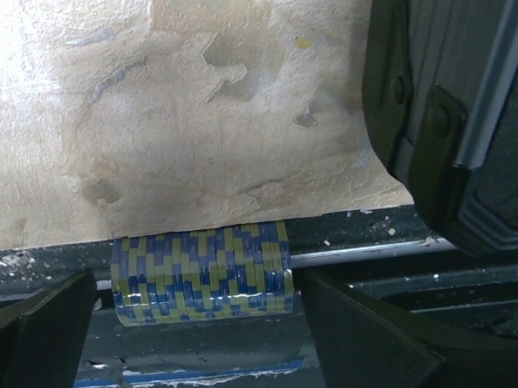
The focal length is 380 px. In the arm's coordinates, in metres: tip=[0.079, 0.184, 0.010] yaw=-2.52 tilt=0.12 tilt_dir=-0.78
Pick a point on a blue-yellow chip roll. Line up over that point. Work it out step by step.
Blue-yellow chip roll: pixel (211, 274)
Where the gripper would land: (197, 277)
Offset right in the picture ≈ 0.005 m
Offset up in the picture ≈ 0.006 m
Picture right, in the arm's axes = (cos(yaw), sin(yaw)) = (cos(-2.52), sin(-2.52)) = (-0.813, -0.582)
Picture up, in the arm's axes = (-sin(yaw), cos(yaw)) = (0.582, -0.813)
Move = offset right × picture right + offset up × picture up = 0.005 × (-0.813, -0.582) + 0.006 × (0.582, -0.813) = (-0.001, -0.008) m
Target = tip + move = (0.079, 0.184) + (-0.001, -0.008) = (0.078, 0.176) m
Length of the move = √((-0.001)² + (-0.008)²) = 0.008 m
Lined up already (within 0.02 m)? 0.008 < 0.02, so yes
